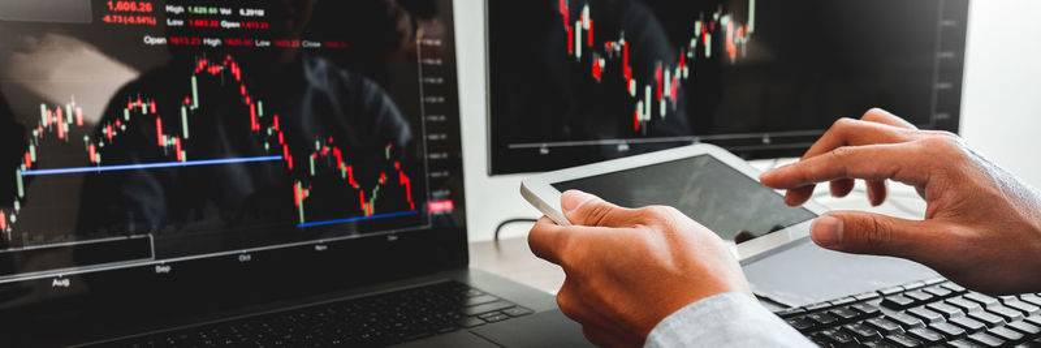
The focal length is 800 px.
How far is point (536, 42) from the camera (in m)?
0.597
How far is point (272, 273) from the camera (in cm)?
49.2
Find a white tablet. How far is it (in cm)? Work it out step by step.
Position in the image: (690, 193)
Endpoints: (523, 180), (823, 211)
Size in pixels = sqrt((823 - 523)^2 + (211 - 180)^2) = 302 px
Physical size: about 18.0 cm
Distance from the camera = focal length * physical size / size in pixels = 800 * 18.0 / 302 = 47.7 cm
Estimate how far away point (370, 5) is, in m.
0.520
